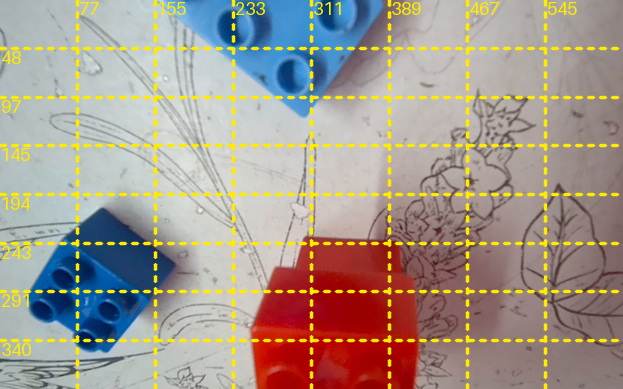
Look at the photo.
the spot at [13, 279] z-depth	16.3cm
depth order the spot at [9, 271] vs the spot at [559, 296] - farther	the spot at [9, 271]
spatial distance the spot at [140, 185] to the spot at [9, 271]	7.0cm
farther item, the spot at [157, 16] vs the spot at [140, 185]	the spot at [140, 185]
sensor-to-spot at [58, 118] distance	13.2cm
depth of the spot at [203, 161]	13.1cm
